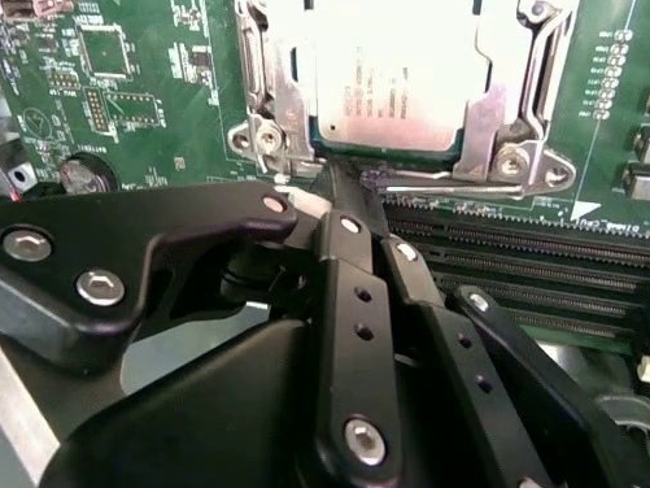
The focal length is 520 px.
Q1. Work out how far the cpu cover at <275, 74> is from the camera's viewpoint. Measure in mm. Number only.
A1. 140

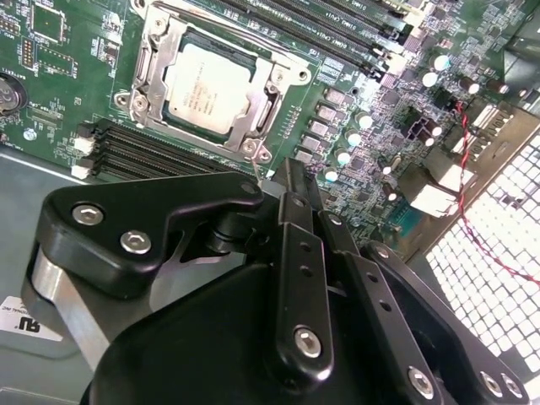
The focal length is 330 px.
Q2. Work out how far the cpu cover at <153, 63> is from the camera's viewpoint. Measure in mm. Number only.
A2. 184

